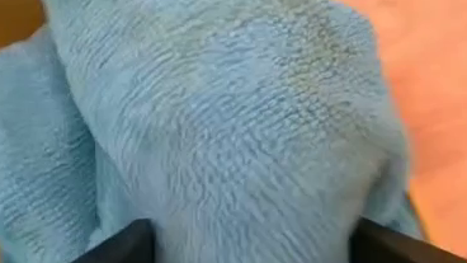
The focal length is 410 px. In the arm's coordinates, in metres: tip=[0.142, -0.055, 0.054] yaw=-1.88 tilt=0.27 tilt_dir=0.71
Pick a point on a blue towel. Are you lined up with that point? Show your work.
Blue towel: at (220, 140)
Going straight down, the gripper lands at: (248, 239)
Gap right in the picture ≈ -0.004 m
Gap up in the picture ≈ 0.028 m
Picture right, in the arm's axes = (cos(yaw), sin(yaw)) = (cos(-1.88), sin(-1.88)) = (-0.304, -0.953)
Picture up, in the arm's axes = (-sin(yaw), cos(yaw)) = (0.953, -0.304)
Move = gap right × picture right + gap up × picture up = -0.004 × (-0.304, -0.953) + 0.028 × (0.953, -0.304) = (0.028, -0.005) m
New position = tip + move = (0.142, -0.055) + (0.028, -0.005) = (0.170, -0.060) m
Length of the move = √(0.028² + (-0.005)²) = 0.028 m
Lined up (within 0.02 m)? 0.028 ≥ 0.02, so no
